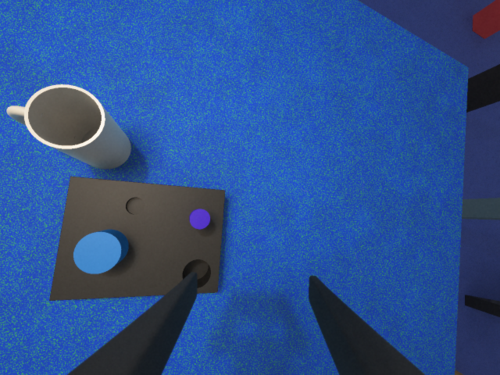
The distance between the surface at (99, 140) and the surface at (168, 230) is 13cm.
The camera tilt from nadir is 18 deg.
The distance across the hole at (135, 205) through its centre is 2cm.
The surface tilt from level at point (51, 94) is 90 deg.
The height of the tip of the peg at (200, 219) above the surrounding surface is 4cm.
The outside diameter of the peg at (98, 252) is 5cm.
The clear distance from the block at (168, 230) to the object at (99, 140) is 2cm.
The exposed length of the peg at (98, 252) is 3cm.
